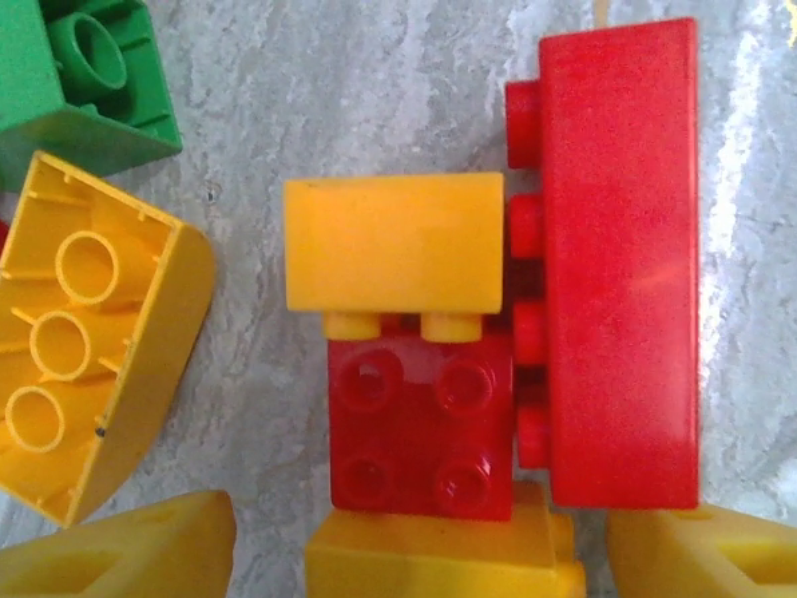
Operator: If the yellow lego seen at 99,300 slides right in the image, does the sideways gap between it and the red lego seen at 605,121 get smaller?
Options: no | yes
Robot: yes
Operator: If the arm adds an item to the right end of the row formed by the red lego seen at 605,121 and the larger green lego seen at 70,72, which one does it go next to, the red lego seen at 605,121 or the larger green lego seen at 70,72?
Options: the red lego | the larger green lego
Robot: the red lego
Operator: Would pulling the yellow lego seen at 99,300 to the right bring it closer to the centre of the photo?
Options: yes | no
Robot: yes
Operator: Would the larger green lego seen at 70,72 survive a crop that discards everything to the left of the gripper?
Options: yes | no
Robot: no
